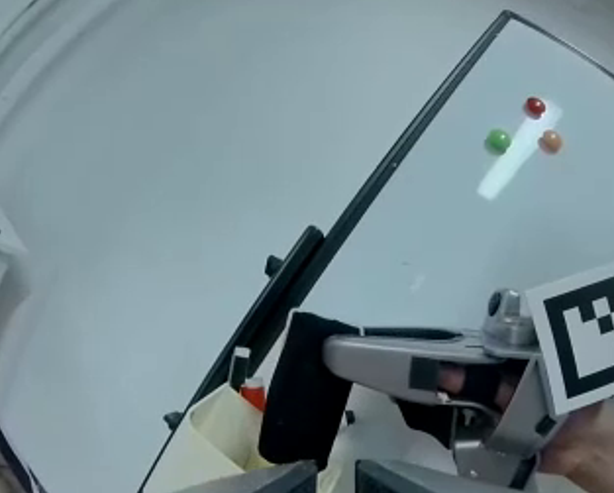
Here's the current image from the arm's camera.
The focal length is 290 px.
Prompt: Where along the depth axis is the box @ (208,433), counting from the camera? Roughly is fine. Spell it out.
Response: nineteen centimetres

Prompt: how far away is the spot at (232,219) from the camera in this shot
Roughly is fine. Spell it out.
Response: thirty-six centimetres

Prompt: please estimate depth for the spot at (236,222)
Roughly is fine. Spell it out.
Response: thirty-six centimetres

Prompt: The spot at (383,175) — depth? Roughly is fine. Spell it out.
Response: thirty-five centimetres

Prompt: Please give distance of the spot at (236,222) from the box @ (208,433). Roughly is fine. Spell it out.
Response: twenty-four centimetres

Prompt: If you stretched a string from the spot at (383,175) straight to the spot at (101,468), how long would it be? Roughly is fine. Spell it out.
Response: fifty-two centimetres

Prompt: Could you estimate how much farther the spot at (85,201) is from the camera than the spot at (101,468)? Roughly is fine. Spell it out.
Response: sixteen centimetres

